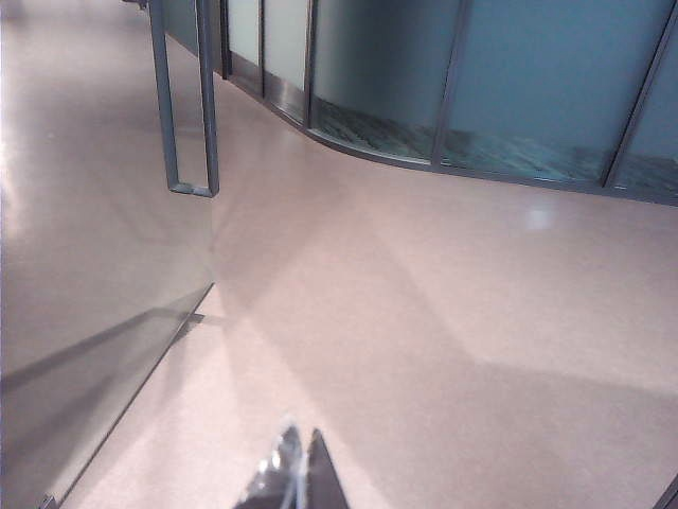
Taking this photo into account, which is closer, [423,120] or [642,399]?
[642,399]

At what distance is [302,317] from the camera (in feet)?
5.046

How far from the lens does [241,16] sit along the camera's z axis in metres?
3.452

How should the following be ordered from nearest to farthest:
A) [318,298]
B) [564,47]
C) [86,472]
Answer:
[86,472] < [318,298] < [564,47]

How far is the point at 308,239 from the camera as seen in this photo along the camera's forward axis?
6.506 ft

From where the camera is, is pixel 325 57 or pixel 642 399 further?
pixel 325 57

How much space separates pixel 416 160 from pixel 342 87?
0.605 m

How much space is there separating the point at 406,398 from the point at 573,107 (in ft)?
6.640

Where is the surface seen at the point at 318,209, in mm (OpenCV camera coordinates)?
(-138, -215, 2228)

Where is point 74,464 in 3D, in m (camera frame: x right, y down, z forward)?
(-0.547, 0.419, 0.966)

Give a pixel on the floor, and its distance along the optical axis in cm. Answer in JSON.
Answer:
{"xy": [424, 319], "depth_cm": 159.7}

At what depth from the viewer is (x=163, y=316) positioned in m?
1.323

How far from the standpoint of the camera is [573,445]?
47.67 inches

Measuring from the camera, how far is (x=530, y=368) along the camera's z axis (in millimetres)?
1444

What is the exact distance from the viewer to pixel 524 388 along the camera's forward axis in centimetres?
136.9

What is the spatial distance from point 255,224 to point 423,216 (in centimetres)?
78.2

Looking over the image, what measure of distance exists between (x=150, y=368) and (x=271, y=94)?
2595 mm

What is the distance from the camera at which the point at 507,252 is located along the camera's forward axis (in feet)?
6.740
